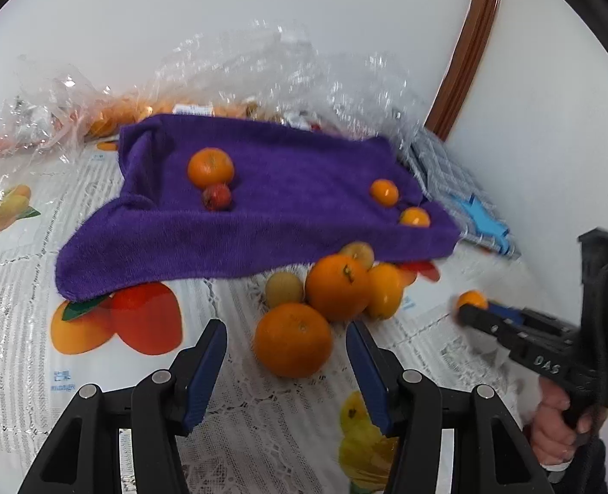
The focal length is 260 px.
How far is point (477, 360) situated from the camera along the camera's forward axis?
179 mm

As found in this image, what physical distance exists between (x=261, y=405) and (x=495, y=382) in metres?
0.203

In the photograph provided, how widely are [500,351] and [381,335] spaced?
152mm

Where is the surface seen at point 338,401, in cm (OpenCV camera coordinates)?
(2.0, 8.5, 12.8)

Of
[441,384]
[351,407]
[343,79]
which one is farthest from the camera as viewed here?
[343,79]

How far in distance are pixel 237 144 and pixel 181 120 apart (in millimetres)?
77

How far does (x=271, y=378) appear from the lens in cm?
12.7

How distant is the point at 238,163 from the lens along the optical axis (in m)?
0.274

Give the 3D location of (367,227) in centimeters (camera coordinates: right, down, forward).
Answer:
(4.9, -1.5, 19.9)

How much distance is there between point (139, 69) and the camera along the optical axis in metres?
0.280

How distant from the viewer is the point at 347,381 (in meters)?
0.139

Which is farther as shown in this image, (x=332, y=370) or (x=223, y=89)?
(x=223, y=89)

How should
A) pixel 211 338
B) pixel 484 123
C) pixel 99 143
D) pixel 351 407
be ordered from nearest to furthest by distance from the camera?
pixel 211 338
pixel 351 407
pixel 99 143
pixel 484 123

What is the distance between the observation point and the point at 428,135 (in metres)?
0.490

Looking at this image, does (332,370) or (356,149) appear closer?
(332,370)

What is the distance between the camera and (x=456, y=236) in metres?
0.265

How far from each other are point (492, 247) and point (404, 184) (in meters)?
0.188

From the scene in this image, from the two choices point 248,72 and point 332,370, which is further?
point 248,72

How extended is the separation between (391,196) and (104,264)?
286 mm

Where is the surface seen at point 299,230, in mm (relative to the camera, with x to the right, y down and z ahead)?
(-3, -11, 175)

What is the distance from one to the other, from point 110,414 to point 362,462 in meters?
0.119

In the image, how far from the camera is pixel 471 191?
1.509 ft

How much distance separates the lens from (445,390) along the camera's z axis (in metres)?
0.068
